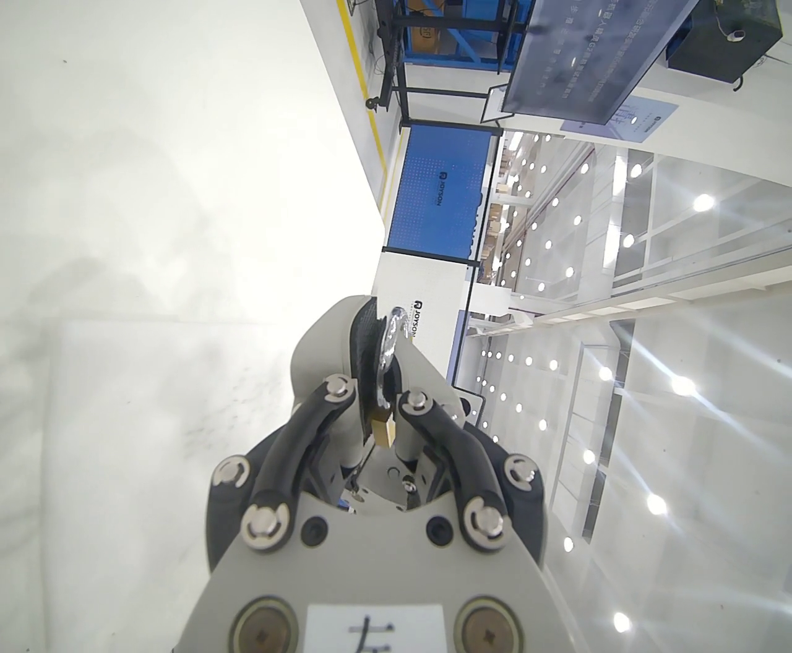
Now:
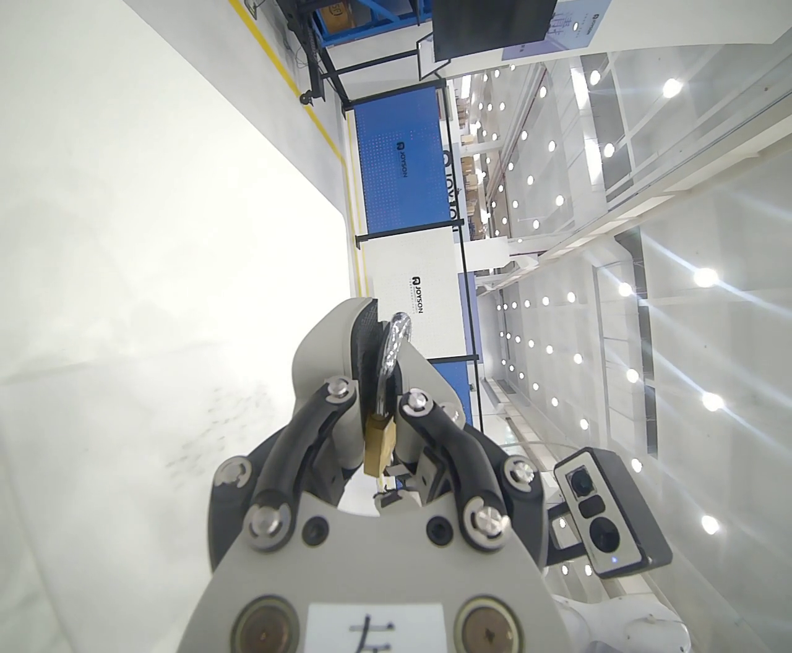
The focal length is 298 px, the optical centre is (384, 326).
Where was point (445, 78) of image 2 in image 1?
[503, 128]
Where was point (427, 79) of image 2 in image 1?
[487, 124]
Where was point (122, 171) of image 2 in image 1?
[241, 140]
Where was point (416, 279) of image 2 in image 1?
[418, 303]
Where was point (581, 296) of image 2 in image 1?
[563, 367]
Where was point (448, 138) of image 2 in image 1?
[489, 182]
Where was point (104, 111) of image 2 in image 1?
[245, 78]
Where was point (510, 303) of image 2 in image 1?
[495, 352]
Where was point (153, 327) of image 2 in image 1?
[217, 296]
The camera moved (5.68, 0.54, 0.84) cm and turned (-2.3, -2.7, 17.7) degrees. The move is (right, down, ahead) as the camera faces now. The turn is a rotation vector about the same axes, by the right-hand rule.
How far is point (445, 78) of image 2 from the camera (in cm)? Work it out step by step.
Match in image 1: (503, 128)
Lens distortion: too large to triangulate
Depth by eye ≈ 296.9 cm
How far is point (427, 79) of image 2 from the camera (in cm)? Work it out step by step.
Match in image 1: (487, 124)
Lens distortion: too large to triangulate
Depth by eye ≈ 298.1 cm
